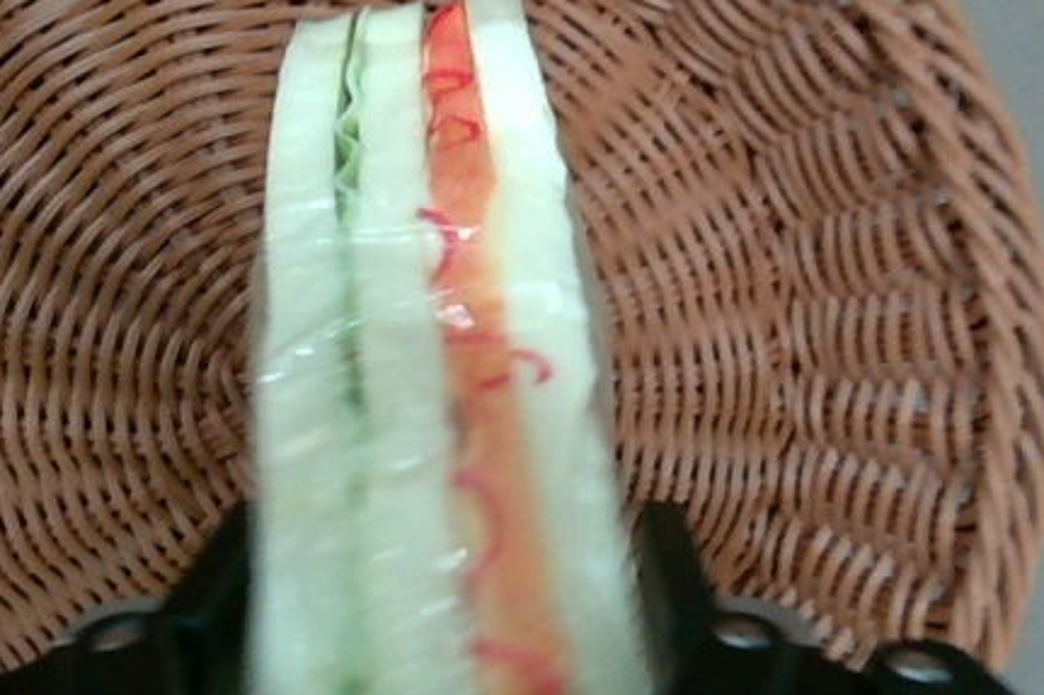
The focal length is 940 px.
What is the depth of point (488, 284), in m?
0.14
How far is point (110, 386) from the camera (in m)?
0.21
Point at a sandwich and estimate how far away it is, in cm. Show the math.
Location: (444, 400)
Edges: (253, 394), (606, 394)
Apparent size = 606 - 253 = 353 px
Actual size ~ 5.4 cm
Depth = focal length * actual size / apparent size = 940 * 5.4 / 353 = 14.4 cm
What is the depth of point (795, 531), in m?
0.22
